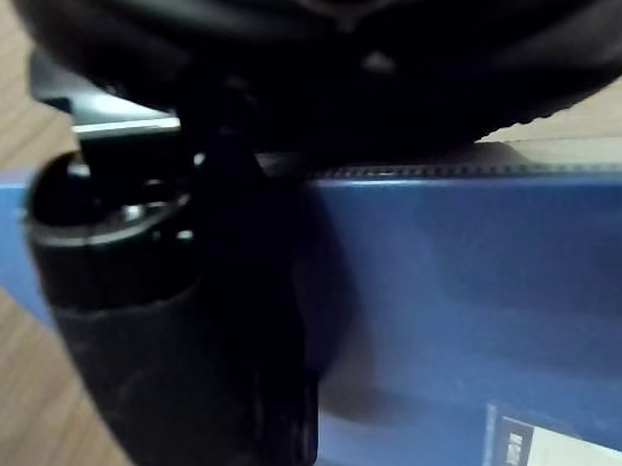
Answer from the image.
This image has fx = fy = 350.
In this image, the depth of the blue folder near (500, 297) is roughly 7 centimetres.
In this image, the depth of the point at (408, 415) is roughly 10 centimetres.
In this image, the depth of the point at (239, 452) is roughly 7 centimetres.
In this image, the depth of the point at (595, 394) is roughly 8 centimetres.
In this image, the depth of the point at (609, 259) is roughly 6 centimetres.
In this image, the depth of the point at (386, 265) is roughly 7 centimetres.
